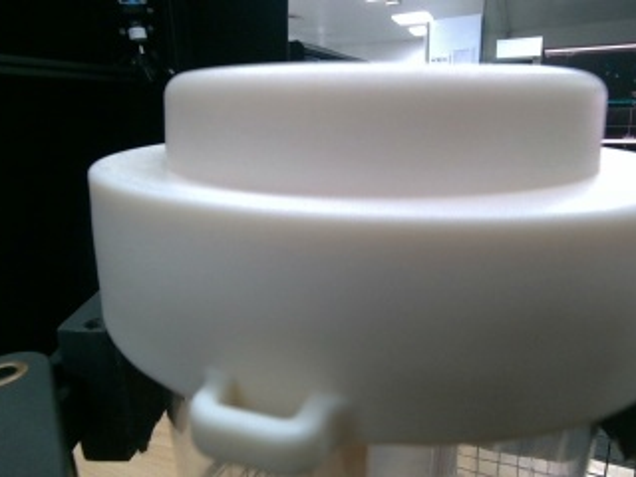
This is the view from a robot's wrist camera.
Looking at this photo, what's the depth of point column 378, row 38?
3.71 metres
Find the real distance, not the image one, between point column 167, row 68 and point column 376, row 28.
2.93 metres
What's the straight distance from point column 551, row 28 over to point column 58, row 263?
3.72 metres
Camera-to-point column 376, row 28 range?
3.67 metres
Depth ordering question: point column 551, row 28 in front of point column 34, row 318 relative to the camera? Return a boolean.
false
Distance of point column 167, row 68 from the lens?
1.22 metres
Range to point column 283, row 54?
1.21 metres
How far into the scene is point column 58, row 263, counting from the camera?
1.07 metres
